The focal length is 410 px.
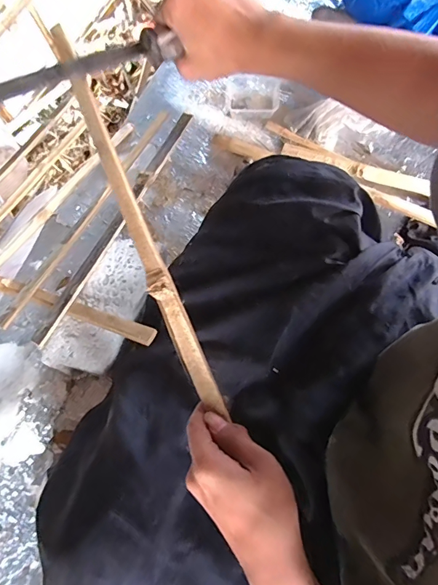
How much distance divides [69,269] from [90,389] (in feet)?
0.728

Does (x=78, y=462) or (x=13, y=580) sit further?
(x=13, y=580)

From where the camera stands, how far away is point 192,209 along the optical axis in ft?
2.603

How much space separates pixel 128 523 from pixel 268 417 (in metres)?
0.201

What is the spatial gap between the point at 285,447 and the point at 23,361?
459 millimetres

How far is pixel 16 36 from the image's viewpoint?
1.269 m

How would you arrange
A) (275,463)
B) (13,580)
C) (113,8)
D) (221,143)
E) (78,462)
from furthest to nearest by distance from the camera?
1. (113,8)
2. (221,143)
3. (13,580)
4. (78,462)
5. (275,463)

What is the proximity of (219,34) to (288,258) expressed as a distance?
269 mm

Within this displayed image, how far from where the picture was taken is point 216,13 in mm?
373

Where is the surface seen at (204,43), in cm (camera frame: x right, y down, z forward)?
(-1.3, -23.3, 37.9)

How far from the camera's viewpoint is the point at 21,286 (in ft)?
2.166

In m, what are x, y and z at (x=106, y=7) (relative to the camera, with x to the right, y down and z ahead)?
(-0.414, -1.050, 1.494)

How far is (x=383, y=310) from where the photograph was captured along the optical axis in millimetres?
504

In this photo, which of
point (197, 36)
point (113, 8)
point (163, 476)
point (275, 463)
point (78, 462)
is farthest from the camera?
point (113, 8)

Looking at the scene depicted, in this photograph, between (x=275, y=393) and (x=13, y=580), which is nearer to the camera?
(x=275, y=393)

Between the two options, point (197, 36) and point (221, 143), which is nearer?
point (197, 36)

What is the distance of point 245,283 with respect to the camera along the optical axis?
22.27 inches

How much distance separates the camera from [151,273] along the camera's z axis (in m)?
0.375

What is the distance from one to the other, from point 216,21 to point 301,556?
0.455 meters

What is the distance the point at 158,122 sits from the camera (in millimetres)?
826

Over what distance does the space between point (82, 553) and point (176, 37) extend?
1.751ft

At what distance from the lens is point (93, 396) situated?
0.684 m

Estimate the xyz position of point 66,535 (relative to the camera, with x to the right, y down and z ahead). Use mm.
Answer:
(-169, 269, 457)
